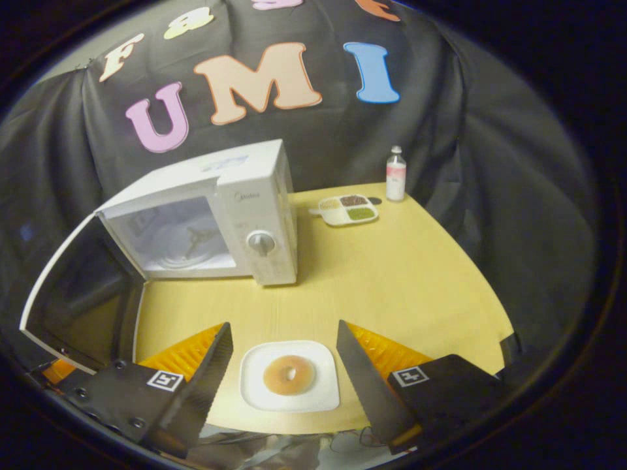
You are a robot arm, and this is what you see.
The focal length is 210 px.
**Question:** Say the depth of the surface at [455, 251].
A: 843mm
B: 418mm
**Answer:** B: 418mm

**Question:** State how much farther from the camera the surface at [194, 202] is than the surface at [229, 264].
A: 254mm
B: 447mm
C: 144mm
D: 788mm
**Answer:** C: 144mm

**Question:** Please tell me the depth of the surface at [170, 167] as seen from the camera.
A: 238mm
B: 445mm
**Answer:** B: 445mm

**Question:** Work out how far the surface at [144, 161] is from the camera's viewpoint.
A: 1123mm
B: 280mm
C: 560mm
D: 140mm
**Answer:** C: 560mm

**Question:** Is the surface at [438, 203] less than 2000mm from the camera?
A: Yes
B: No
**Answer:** A: Yes

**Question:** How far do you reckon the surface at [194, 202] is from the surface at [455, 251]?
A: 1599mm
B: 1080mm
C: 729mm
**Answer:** C: 729mm

